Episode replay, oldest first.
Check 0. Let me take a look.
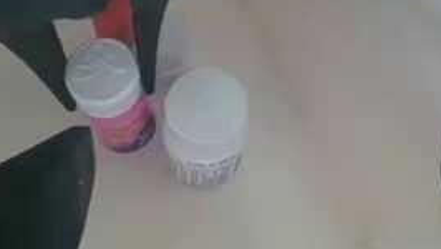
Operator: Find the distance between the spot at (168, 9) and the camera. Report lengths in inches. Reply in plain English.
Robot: Seen from the camera, the spot at (168, 9) lies at a depth of 16.2 in.
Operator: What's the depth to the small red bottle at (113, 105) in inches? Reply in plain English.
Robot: In camera coordinates, the small red bottle at (113, 105) has a depth of 11.0 in.
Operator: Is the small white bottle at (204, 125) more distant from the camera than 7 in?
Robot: Yes
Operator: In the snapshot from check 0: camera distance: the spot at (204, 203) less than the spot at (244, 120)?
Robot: No
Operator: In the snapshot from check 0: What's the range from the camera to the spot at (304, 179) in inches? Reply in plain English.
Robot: The range from the camera to the spot at (304, 179) is 14.5 in.
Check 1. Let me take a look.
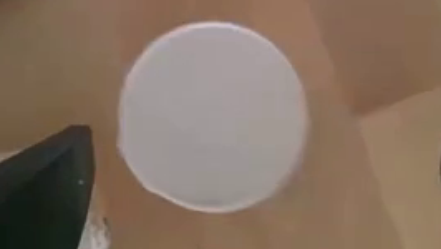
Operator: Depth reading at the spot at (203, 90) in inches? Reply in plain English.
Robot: The scene depth at the spot at (203, 90) is 5.2 in.
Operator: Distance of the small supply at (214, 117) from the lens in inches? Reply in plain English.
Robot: The z-distance from the camera to the small supply at (214, 117) is 5.2 in.
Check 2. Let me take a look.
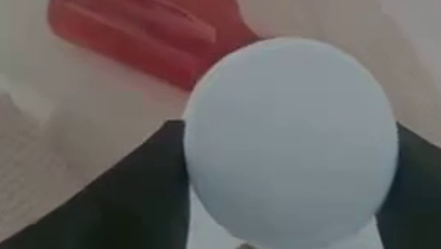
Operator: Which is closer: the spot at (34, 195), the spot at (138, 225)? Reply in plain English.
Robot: Between the spot at (138, 225) and the spot at (34, 195), the nearer to the camera turns out to be the spot at (138, 225).
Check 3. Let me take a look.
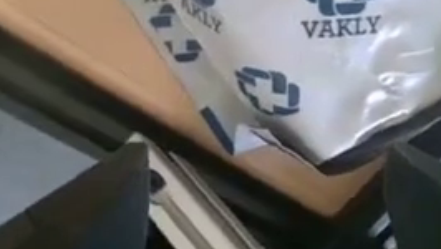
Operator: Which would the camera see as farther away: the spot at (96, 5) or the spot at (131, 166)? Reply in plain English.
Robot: Comparing the spot at (131, 166) and the spot at (96, 5), the more distant object is the spot at (96, 5).
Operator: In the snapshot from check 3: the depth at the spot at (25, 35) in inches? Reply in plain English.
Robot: Seen from the camera, the spot at (25, 35) lies at a depth of 7.6 in.
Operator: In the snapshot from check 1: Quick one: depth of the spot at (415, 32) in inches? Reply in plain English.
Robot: Relative to the camera, the spot at (415, 32) sits at a depth of 7.9 in.
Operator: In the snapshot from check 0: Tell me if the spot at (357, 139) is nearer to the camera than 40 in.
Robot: Yes
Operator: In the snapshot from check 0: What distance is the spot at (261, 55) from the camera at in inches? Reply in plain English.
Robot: From the lens, the spot at (261, 55) is about 15.7 in away.
